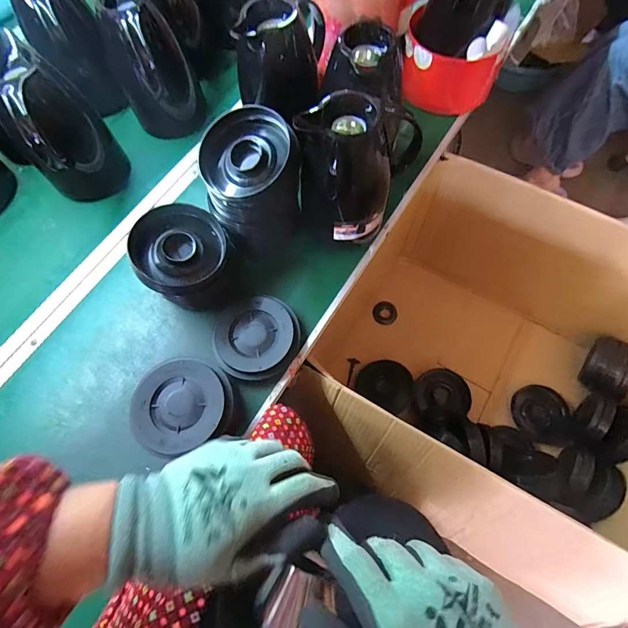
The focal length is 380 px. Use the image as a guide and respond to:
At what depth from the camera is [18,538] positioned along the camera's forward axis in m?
0.20

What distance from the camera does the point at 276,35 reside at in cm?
51.8

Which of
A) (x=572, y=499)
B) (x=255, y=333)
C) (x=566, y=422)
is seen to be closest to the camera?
(x=255, y=333)

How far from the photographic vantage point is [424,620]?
18.6 centimetres

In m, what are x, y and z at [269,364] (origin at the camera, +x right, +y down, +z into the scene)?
(-0.060, 0.068, 0.506)

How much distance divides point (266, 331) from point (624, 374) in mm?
752

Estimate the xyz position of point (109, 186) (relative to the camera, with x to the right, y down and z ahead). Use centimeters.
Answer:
(-35.6, -22.3, 66.2)

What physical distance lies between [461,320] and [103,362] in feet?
2.61

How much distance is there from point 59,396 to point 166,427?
0.622 ft

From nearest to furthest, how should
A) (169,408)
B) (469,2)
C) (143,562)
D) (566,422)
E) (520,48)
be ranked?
(143,562), (169,408), (469,2), (566,422), (520,48)

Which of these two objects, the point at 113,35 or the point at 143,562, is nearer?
the point at 143,562

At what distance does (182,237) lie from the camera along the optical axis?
504 millimetres

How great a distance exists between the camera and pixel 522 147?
5.033 ft

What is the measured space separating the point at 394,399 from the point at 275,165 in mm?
567

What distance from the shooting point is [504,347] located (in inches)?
36.15

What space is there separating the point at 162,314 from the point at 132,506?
366 millimetres

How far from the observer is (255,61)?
53.7cm

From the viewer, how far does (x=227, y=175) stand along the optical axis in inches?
19.73

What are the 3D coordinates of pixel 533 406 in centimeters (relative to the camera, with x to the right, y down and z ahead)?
(49.7, 20.9, 85.8)

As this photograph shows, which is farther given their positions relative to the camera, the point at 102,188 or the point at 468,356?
the point at 468,356

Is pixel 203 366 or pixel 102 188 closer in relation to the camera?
pixel 203 366

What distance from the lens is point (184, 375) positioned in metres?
0.47

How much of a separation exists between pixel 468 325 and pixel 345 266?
50.4cm
